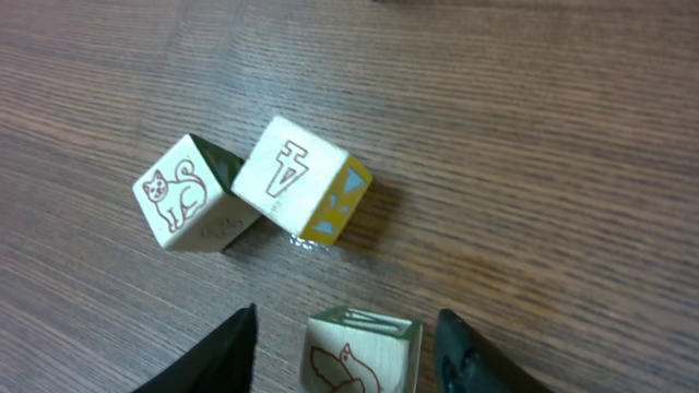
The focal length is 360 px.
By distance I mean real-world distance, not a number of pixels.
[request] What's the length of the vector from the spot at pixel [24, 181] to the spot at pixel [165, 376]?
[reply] approx 20.4 centimetres
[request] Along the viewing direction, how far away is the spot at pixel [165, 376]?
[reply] Approximately 6.0 centimetres.
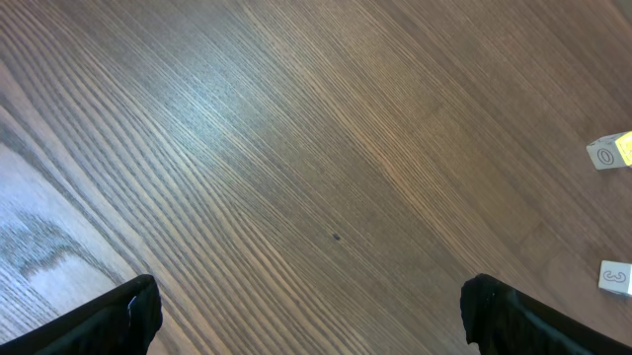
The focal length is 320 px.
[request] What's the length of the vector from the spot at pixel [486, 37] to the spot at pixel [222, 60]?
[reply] approx 28.5 centimetres
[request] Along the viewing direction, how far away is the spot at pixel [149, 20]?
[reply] Approximately 28.0 centimetres.
